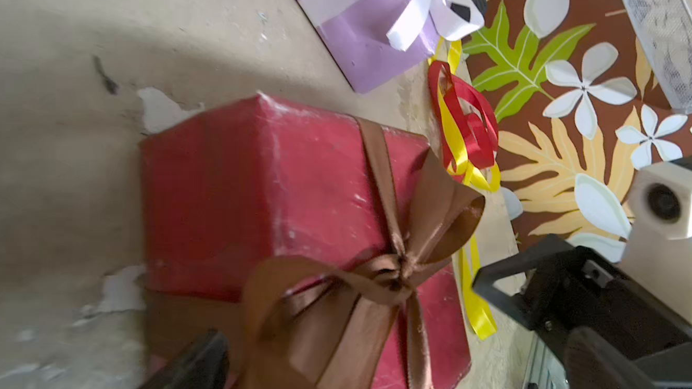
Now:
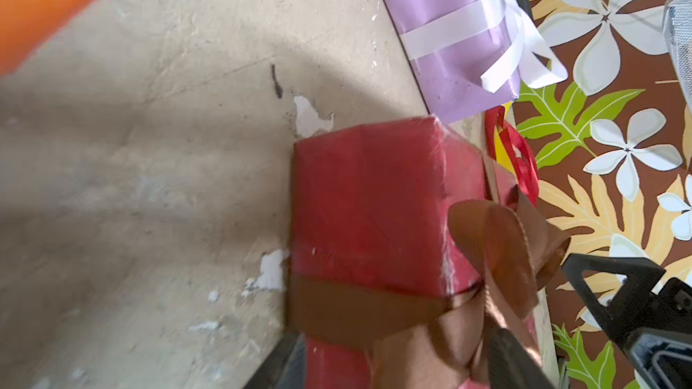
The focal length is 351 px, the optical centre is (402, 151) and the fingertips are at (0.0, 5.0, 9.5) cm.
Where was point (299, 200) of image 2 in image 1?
[148, 208]
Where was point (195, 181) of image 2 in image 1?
out of view
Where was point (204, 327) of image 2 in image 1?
[15, 373]
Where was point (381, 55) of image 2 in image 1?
[272, 26]
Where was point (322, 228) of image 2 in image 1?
[169, 237]
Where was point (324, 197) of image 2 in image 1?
[168, 201]
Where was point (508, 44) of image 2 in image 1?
out of view
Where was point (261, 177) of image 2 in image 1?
[92, 189]
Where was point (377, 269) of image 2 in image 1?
[223, 277]
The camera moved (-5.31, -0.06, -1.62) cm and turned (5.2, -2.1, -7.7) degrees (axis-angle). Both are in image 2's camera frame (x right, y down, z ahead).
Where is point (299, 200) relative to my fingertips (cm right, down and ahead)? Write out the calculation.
In image 1: (148, 208)
Lens distortion: small
Corrected for the turn = (148, 208) rotated by (-5.2, 2.1, 7.7) degrees = (156, 206)
Shift in x = 156 − 299 = -143 px
Pixels from centre = 156 − 402 = -246 px
Depth = (focal length × move right − pixels from centre × move ahead) / shift = (351 × (-5.31) − (-246) × (-1.62)) / (-143) = (-1863.81 − 398.52) / (-143) = -2262.33 / (-143) = 15.8 cm
Right of the camera = (x − centre x) × depth / focal length = (299 − 402) × 15.8 / 351 = -4.6 cm
Down from the camera = (y − centre y) × depth / focal length = (200 − 151) × 15.8 / 351 = 2.2 cm
From the fingertips = (right, down, depth) − fingertips = (-4.6, 2.2, 15.8) − (0.0, 5.0, 9.5) = (-4.6, -2.8, 6.3) cm
If I closed now, would that point be between the fingertips? no
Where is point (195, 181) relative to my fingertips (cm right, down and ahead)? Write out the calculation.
In image 1: out of view, so can't triangulate
Estimated depth ≈ 12.8 cm
Right of the camera = (x − centre x) × depth / focal length = (195 − 402) × 12.8 / 351 = -7.5 cm
Down from the camera = (y − centre y) × depth / focal length = (181 − 151) × 12.8 / 351 = 1.1 cm
From the fingertips = (right, down, depth) − fingertips = (-7.5, 1.1, 12.8) − (0.0, 5.0, 9.5) = (-7.5, -3.9, 3.3) cm
If I closed now, would that point be between the fingertips? no
